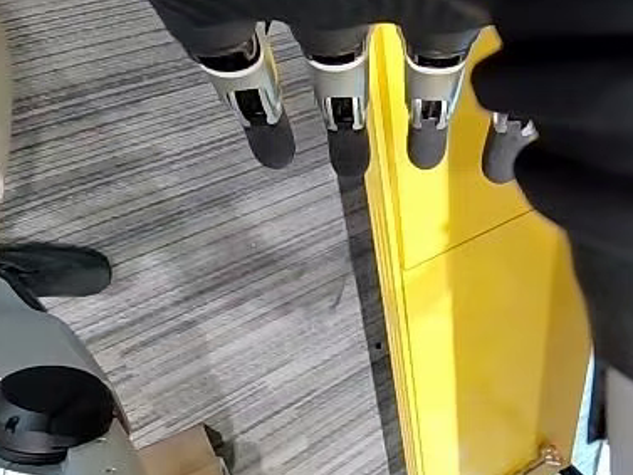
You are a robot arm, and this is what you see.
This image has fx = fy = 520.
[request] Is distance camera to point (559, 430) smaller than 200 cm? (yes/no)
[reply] yes
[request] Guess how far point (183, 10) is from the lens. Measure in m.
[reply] 0.095 m
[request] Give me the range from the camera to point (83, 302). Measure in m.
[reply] 0.685 m
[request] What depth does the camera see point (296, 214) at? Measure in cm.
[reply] 78.6 cm
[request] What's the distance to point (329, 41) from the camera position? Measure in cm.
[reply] 12.6 cm
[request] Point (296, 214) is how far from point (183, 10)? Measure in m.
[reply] 0.691 m
